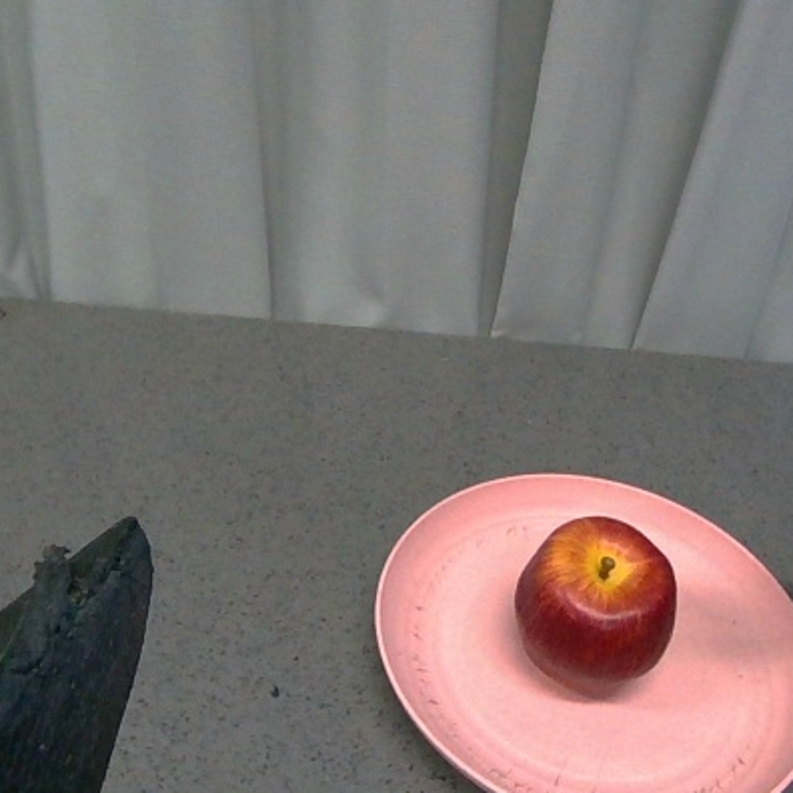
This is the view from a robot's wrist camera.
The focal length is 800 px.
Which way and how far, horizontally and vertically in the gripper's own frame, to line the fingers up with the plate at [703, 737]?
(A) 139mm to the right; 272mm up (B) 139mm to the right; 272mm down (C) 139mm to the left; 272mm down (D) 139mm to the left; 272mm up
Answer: B
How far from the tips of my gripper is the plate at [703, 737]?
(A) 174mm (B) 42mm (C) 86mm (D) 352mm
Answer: D
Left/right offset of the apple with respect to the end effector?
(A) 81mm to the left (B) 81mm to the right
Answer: B
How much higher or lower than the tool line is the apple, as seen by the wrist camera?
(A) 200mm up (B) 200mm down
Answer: B
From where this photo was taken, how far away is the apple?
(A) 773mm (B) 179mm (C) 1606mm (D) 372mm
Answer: D
